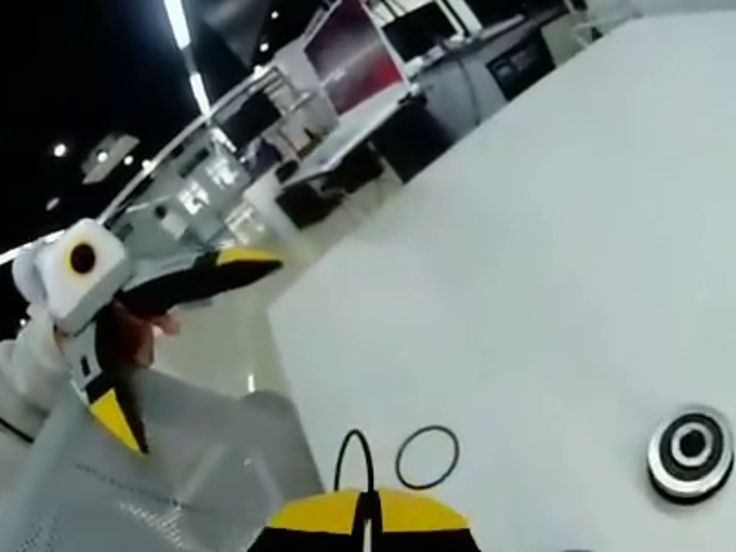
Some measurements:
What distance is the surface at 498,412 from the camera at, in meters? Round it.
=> 0.21 m
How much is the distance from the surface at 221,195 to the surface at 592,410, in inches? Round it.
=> 217 in
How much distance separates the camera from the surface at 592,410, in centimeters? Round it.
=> 17 cm
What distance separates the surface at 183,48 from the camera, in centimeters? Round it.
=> 290 cm
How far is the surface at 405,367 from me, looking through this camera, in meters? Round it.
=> 0.29 m
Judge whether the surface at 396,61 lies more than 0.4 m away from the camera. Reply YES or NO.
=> YES
